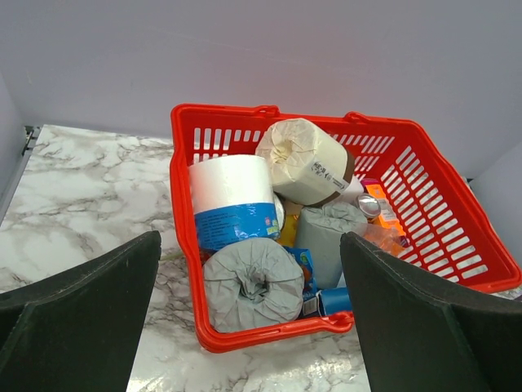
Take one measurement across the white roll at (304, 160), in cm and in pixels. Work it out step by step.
Real size: about 13.3 cm
Edge pixels: (284, 120), (324, 198)
Size in the image = sqrt((324 - 284)^2 + (198 - 120)^2) = 88 px
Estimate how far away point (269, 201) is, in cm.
40.6
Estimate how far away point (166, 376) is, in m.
0.457
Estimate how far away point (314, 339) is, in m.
0.547
